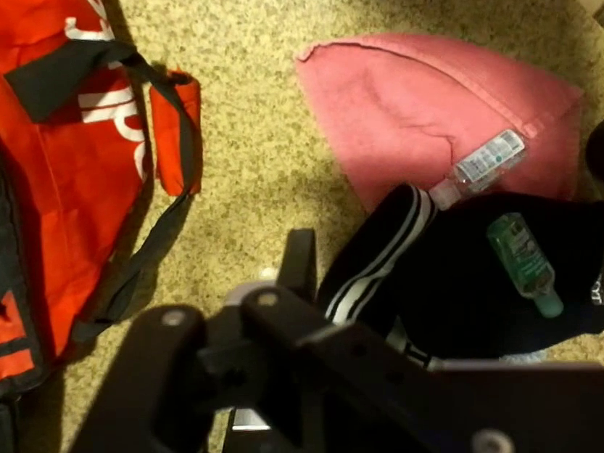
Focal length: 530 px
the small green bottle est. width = 3.9 centimeters.
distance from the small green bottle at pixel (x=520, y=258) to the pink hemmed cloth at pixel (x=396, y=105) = 18.3 centimeters.
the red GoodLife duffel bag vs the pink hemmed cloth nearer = The red GoodLife duffel bag.
